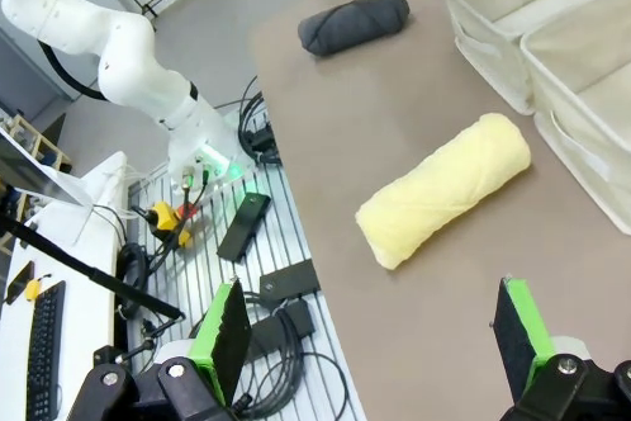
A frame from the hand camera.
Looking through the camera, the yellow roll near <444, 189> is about 51.8 cm away.
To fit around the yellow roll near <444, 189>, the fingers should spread 7.6 cm.
